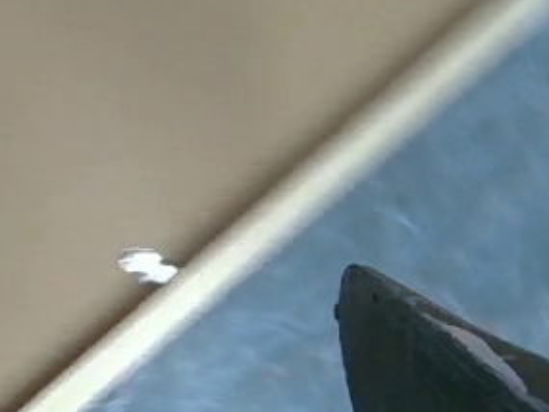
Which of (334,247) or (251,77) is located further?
(334,247)

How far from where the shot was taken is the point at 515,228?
38.7 centimetres

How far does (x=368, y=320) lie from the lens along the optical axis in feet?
0.447

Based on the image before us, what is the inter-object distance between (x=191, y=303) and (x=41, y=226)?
65 mm

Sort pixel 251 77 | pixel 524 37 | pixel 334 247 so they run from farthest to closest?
pixel 524 37, pixel 334 247, pixel 251 77

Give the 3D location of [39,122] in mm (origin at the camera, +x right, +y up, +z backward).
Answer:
(-82, 29, -281)

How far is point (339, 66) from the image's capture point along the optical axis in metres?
0.332

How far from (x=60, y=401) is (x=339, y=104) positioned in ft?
0.510

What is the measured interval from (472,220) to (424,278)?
33 millimetres

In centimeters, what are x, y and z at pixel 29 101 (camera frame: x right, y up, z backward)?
(-8.5, 3.6, -27.8)

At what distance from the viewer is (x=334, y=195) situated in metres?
0.343

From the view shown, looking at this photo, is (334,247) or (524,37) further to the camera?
(524,37)

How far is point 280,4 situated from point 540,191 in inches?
5.92

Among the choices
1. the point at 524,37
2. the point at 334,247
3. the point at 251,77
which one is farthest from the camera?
the point at 524,37

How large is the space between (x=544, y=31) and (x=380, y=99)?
0.084m

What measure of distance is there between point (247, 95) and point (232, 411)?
12.5 centimetres

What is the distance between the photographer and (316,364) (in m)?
0.352

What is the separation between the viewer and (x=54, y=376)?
0.983 ft

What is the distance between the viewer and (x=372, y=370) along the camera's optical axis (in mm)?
135

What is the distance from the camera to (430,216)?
1.198 ft

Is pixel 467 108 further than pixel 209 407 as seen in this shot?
Yes

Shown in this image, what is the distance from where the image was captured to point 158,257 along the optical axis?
310 mm

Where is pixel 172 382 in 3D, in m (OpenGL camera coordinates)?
(-0.040, -0.068, -0.323)
